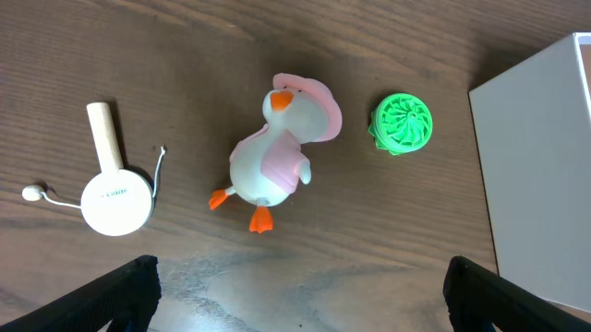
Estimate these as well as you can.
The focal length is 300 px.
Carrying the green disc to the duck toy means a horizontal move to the left in the frame.
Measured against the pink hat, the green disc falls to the right in the image.
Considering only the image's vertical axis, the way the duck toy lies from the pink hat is down.
